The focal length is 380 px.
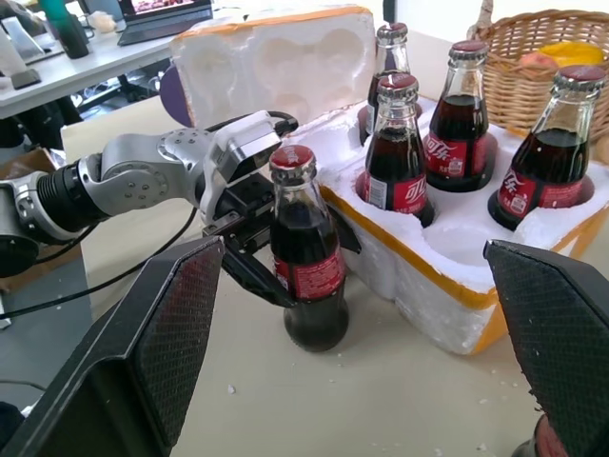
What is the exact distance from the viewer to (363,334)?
32.5 cm

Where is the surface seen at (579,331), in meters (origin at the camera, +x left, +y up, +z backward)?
(-0.050, -0.019, -0.066)

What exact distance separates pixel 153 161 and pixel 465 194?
10.72 inches

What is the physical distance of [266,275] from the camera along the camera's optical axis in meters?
0.270

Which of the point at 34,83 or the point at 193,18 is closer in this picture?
the point at 34,83

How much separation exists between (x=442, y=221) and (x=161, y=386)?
285 millimetres

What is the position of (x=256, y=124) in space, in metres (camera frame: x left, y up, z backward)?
(0.032, 0.076, -0.276)

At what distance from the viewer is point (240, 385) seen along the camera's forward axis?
0.307 m

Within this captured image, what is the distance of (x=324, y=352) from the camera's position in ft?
1.044

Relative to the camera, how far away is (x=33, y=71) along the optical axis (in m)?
1.164

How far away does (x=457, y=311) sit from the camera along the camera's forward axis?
9.74 inches

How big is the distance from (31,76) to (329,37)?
3.679 ft

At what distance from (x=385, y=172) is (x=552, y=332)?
0.222 m

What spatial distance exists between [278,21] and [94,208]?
29.3 centimetres

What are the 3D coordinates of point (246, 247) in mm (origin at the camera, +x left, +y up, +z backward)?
(40, -15, -286)

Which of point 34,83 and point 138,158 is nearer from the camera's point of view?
point 138,158

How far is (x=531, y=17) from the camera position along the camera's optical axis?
522 mm

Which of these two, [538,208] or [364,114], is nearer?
[538,208]

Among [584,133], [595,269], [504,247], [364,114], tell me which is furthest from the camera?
[364,114]

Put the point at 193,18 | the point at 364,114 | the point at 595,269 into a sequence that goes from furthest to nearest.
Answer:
the point at 193,18 → the point at 364,114 → the point at 595,269

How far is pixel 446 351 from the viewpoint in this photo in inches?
11.92

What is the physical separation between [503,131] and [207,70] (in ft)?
1.136

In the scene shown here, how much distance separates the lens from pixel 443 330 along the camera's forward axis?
27.3 cm
